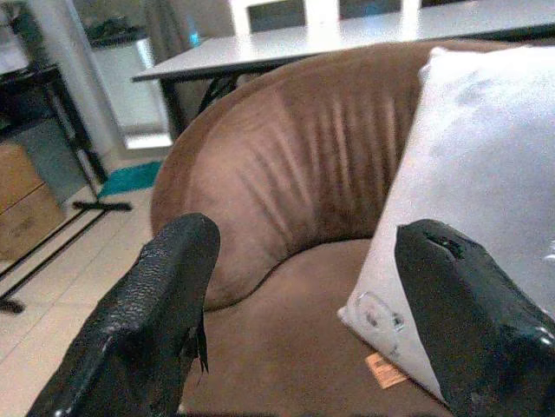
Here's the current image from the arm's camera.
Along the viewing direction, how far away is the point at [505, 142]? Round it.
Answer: approx. 35 centimeters
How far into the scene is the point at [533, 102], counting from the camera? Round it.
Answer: approx. 34 centimeters
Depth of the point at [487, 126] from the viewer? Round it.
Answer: approx. 36 centimeters
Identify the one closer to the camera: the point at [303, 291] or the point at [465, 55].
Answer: the point at [465, 55]
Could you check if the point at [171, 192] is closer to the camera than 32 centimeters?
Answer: no
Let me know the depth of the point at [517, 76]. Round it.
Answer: approx. 36 centimeters
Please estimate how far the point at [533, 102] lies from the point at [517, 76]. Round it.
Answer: approx. 4 centimeters
